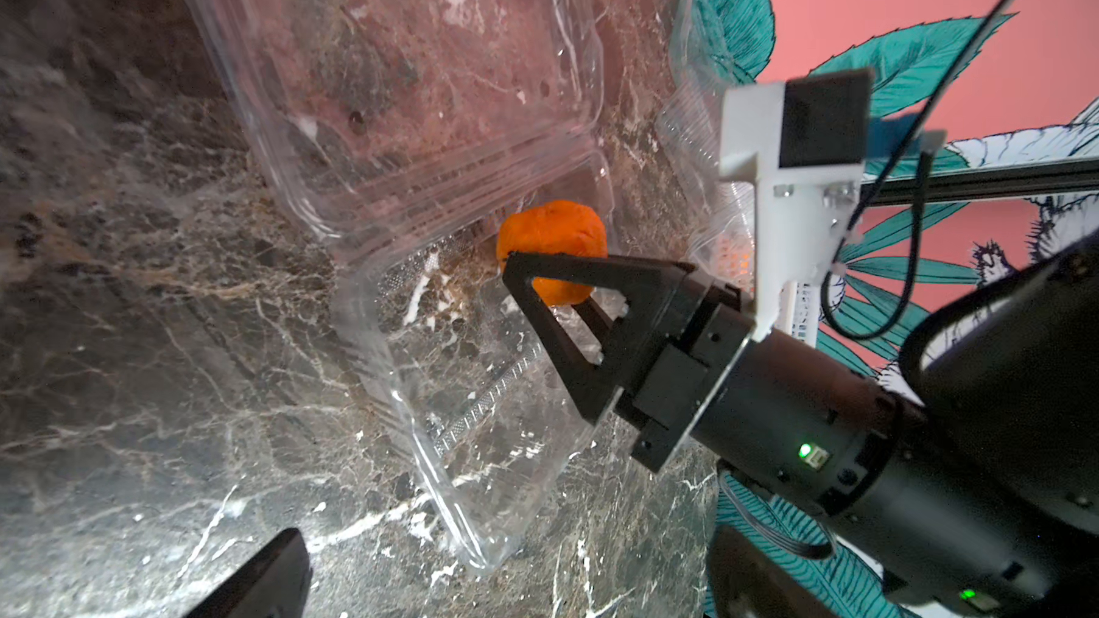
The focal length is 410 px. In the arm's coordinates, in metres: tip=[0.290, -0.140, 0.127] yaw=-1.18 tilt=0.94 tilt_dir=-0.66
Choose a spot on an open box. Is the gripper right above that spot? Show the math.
Open box: pixel (473, 443)
Where the gripper would land: (297, 438)
Gap right in the image ≈ 0.099 m
Gap up in the image ≈ -0.029 m
Image right, in the arm's axes = (cos(yaw), sin(yaw)) = (cos(-1.18), sin(-1.18)) = (0.381, -0.925)
Image up, in the arm's axes = (-sin(yaw), cos(yaw)) = (0.925, 0.381)
Move = gap right × image right + gap up × image up = 0.099 × (0.381, -0.925) + (-0.029) × (0.925, 0.381) = (0.011, -0.103) m
New position = tip + move = (0.290, -0.140) + (0.011, -0.103) = (0.301, -0.243) m
Length of the move = √(0.011² + (-0.103)²) = 0.104 m
Lined up (within 0.02 m)? 0.104 ≥ 0.02, so no
